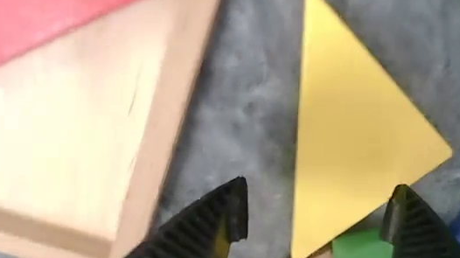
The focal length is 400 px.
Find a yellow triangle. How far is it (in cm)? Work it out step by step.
Pixel: (366, 142)
Endpoints: (298, 124), (436, 132)
Span in pixels = √((436 - 298)² + (132 - 124)²) = 138 px
True span ≈ 4.3 cm
Depth = focal length × true span / span in pixels = 400 × 4.3 / 138 = 12.5 cm
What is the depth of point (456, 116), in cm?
12.7
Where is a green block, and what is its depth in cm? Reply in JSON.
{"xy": [362, 256], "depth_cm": 13.9}
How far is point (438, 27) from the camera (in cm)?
11.5
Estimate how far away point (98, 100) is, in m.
0.126
